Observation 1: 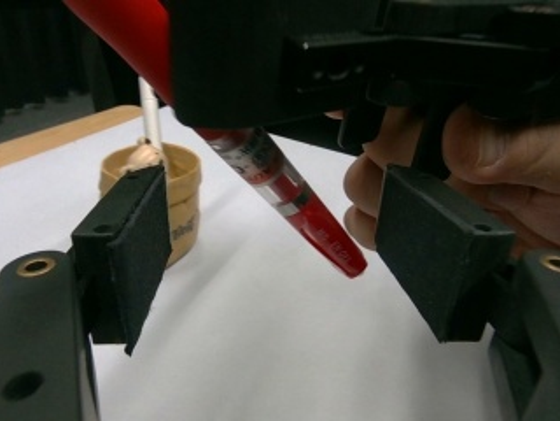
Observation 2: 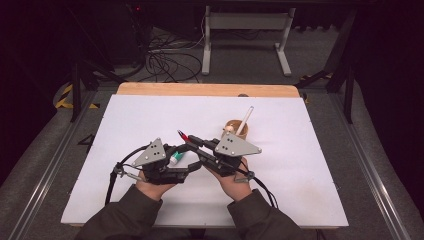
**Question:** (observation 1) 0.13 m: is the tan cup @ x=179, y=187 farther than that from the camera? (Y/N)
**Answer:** Y

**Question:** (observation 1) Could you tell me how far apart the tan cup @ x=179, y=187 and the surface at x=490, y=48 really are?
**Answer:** 0.223 m

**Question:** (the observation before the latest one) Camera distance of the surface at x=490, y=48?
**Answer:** 0.075 m

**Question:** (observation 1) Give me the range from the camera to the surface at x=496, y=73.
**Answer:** 0.078 m

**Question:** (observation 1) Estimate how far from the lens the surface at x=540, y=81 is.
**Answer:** 0.084 m

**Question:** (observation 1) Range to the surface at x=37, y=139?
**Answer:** 0.499 m

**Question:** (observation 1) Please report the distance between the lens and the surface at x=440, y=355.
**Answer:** 0.258 m

